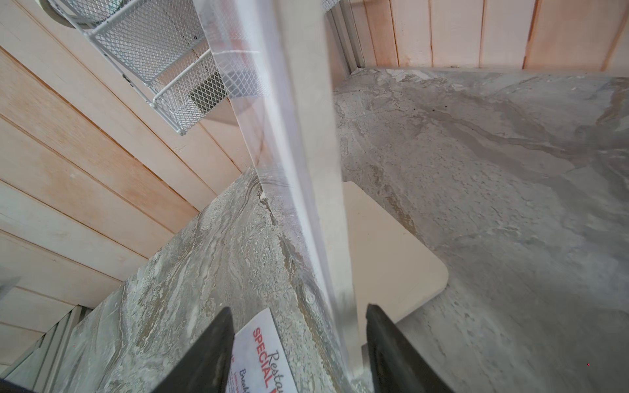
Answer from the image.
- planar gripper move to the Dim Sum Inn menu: Left by 0.038 meters, down by 0.127 meters.
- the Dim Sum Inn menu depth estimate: 0.192 meters.
